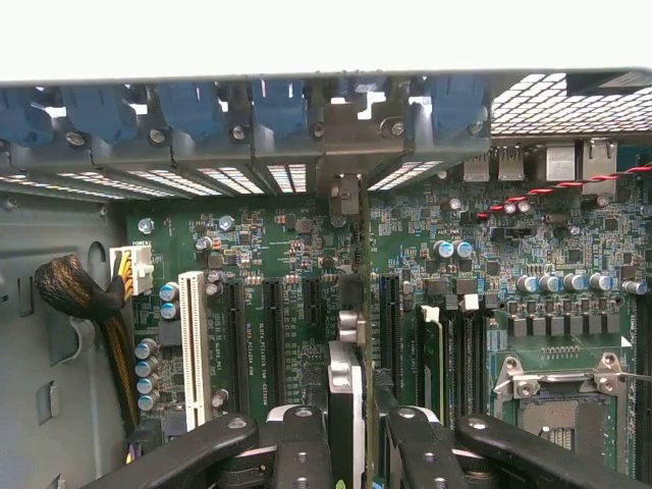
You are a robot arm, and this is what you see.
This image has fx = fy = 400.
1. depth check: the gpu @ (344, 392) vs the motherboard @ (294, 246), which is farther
motherboard
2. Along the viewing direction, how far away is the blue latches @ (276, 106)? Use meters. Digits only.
0.089
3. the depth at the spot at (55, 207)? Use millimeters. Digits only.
161
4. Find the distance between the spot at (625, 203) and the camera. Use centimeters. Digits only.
21.9
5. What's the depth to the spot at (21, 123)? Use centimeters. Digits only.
8.9
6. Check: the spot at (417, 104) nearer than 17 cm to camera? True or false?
True
